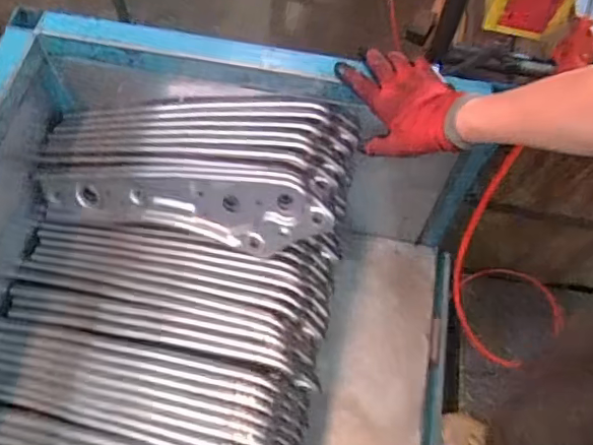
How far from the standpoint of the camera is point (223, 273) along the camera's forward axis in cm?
77.0

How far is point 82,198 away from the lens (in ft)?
2.711

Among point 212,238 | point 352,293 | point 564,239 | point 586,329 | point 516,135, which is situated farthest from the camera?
point 586,329

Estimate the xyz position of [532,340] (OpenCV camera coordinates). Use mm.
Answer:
(535, 268, 1292)

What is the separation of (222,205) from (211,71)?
0.173 meters

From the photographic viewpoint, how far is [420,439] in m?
0.894

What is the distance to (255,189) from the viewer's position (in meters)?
0.716

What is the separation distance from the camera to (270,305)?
0.740 metres

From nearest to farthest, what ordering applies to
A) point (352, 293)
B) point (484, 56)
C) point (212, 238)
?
1. point (484, 56)
2. point (212, 238)
3. point (352, 293)

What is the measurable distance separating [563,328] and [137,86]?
1.051 meters

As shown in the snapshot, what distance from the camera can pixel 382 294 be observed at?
1.012 metres

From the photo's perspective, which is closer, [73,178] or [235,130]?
[235,130]

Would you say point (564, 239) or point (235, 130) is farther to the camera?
point (564, 239)

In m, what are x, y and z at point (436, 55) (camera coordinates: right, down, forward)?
(0.170, -0.203, 0.695)

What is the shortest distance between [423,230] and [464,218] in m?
0.080

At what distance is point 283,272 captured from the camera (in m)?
0.763

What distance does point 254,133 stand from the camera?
728 millimetres

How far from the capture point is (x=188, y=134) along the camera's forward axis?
0.761m

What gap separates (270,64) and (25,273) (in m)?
0.471

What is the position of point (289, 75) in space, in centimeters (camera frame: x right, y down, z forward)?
(-0.8, -18.3, 71.2)

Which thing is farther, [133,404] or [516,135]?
[133,404]

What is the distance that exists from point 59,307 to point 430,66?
23.16 inches

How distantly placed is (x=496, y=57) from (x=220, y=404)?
1.763 ft
